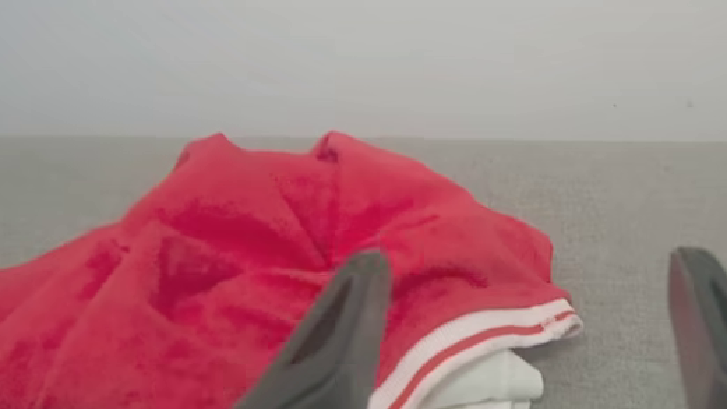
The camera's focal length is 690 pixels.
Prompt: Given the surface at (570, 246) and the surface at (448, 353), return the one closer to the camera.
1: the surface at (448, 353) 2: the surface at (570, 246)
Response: 1

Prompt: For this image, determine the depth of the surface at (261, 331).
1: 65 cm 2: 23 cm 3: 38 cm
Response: 2

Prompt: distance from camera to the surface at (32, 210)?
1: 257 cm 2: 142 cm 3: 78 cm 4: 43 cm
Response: 4

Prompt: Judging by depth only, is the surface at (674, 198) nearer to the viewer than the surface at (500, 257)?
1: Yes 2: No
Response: 2

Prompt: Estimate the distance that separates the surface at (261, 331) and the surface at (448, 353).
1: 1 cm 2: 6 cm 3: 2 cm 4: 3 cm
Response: 2

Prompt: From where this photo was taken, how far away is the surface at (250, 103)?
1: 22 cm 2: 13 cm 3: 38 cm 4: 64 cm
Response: 4

